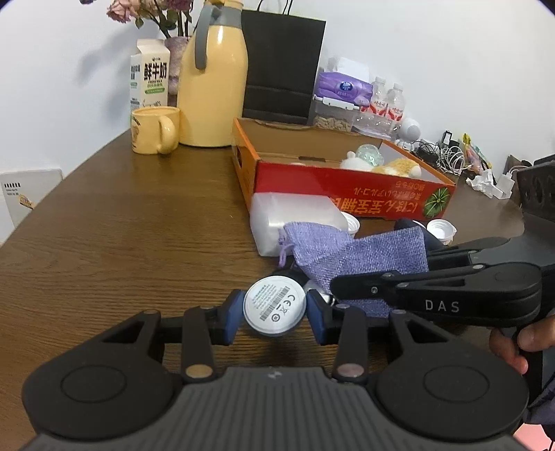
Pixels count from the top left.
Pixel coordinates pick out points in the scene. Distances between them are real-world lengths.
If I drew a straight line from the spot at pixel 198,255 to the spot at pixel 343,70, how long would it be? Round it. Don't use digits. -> Sixty-one centimetres
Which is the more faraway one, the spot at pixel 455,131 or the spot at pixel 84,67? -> The spot at pixel 455,131
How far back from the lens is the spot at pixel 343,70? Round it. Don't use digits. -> Fifty-six centimetres
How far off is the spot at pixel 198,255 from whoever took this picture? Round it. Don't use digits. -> Twenty-three centimetres
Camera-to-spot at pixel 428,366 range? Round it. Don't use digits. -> Five centimetres
